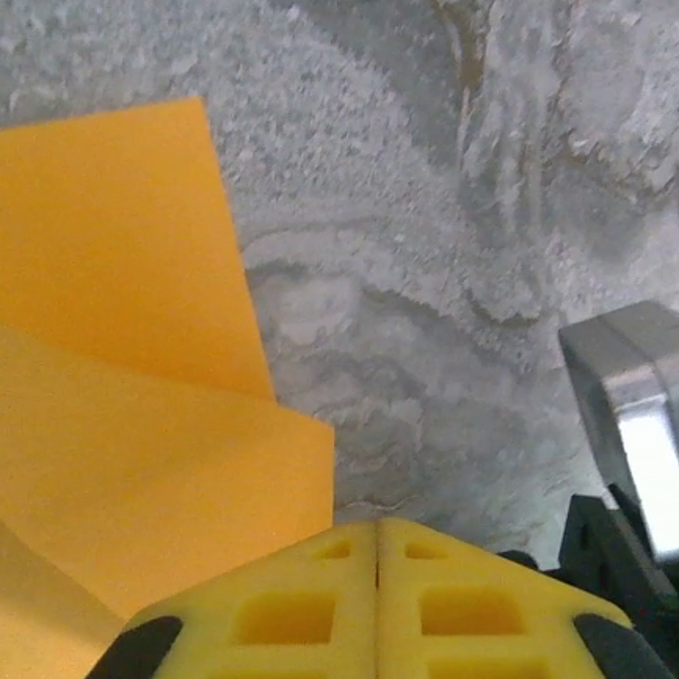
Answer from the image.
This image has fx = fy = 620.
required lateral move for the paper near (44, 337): left
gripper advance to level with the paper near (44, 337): 2 cm
